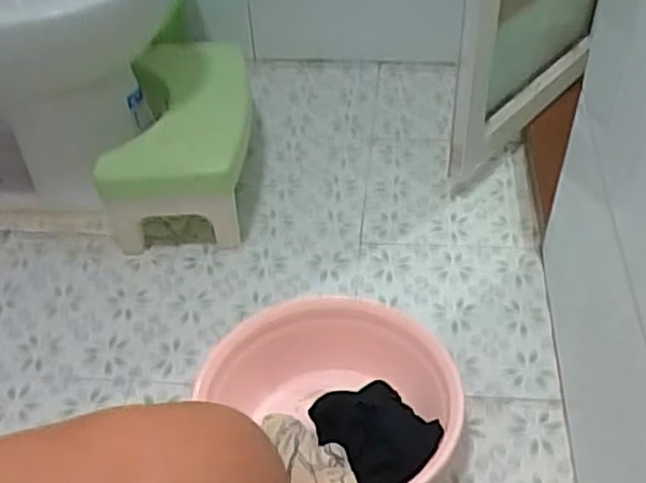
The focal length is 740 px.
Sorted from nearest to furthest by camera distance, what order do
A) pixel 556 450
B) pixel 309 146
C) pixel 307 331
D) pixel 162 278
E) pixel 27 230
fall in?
pixel 556 450 < pixel 307 331 < pixel 162 278 < pixel 27 230 < pixel 309 146

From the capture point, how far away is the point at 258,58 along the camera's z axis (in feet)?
6.454

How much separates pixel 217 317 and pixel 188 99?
0.471 meters

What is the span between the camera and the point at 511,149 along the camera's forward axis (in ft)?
4.676

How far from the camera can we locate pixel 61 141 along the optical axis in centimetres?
131.6

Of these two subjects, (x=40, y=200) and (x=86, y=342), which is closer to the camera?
(x=86, y=342)

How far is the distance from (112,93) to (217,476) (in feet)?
3.436

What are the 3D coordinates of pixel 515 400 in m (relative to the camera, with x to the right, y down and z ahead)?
(0.263, 0.218, 0.989)

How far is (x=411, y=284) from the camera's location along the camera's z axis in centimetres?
118.1

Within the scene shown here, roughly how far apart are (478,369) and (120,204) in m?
0.661

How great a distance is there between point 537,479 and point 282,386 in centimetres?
35.7

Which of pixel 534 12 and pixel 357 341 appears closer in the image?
pixel 357 341

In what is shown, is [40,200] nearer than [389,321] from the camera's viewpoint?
No

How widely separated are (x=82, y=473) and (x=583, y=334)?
817mm

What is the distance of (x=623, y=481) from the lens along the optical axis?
82.8 centimetres

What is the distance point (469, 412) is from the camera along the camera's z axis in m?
0.980

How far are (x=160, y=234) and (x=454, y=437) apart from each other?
678 millimetres

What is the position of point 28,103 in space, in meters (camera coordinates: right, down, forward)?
(-0.487, -0.227, 1.276)

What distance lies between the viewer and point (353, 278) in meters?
1.207

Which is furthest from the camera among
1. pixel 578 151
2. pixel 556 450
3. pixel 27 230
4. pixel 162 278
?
pixel 27 230

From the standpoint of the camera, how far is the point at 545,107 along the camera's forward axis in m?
1.436

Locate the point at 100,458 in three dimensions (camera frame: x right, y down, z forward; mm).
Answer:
(-117, 115, 392)

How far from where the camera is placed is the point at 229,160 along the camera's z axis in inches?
46.78
